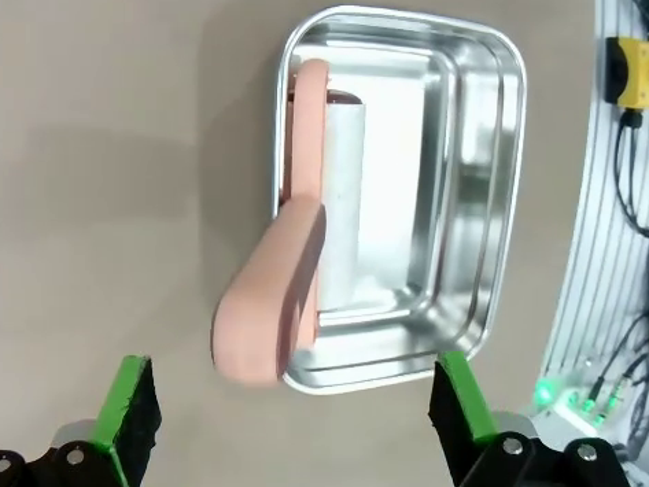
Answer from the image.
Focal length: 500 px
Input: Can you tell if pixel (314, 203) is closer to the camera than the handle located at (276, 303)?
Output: No
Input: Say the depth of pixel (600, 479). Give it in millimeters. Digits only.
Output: 85
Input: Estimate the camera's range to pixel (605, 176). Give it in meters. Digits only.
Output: 0.540
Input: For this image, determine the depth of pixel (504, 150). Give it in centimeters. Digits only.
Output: 24.8
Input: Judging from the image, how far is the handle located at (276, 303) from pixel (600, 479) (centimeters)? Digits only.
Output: 8.2
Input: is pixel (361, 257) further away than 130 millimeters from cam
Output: Yes
